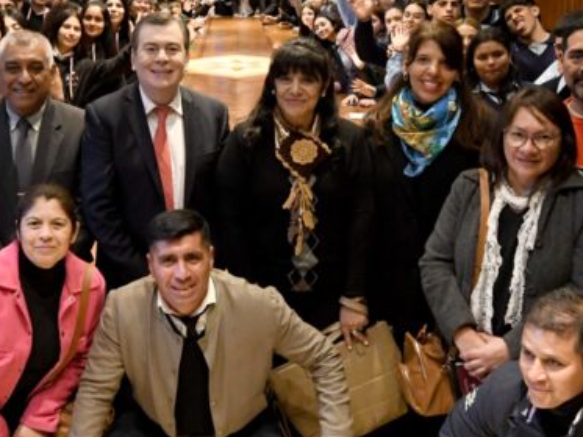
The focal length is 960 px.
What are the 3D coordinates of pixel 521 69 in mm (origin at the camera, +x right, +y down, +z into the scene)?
(1087, -717, 4701)

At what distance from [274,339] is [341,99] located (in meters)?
3.52

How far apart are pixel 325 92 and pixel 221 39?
12458 mm

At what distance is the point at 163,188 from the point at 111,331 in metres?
0.58

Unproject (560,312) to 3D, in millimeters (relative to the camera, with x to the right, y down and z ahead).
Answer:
(599, 210, 2245)

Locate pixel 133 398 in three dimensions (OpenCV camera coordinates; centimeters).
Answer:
(-48, 54, 290)

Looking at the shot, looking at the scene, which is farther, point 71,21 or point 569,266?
point 71,21

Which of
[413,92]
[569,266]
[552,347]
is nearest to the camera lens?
[552,347]

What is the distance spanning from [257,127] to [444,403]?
0.99 meters

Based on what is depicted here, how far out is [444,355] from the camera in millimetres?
2906

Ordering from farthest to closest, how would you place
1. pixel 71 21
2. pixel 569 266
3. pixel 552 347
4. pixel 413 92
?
pixel 71 21
pixel 413 92
pixel 569 266
pixel 552 347

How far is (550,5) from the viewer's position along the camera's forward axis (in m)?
10.1

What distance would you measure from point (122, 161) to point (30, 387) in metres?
0.77

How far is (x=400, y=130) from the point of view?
3.18 meters

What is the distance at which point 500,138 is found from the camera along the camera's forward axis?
8.92 feet

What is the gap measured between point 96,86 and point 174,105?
1316 mm

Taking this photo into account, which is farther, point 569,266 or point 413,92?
point 413,92

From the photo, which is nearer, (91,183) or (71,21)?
(91,183)

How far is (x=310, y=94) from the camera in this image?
2.90 metres

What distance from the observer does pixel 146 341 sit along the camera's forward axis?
2714mm

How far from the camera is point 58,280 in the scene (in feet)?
9.05

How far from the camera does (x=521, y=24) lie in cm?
492

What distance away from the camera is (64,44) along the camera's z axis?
484 centimetres
